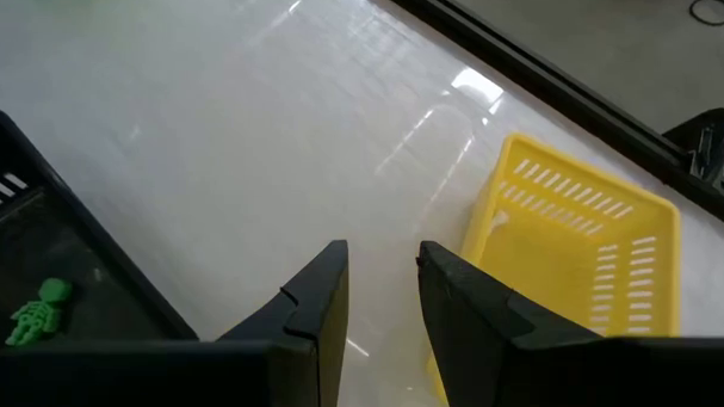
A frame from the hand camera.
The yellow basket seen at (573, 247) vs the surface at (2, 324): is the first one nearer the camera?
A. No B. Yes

A

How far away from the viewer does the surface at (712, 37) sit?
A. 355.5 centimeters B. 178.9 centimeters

B

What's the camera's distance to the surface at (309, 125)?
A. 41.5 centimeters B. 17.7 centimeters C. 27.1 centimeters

C

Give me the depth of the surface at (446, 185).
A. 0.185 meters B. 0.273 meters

B

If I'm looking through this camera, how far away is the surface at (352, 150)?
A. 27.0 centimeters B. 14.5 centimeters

A

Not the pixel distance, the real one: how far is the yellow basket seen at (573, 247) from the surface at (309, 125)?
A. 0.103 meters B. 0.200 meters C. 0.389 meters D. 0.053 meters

B

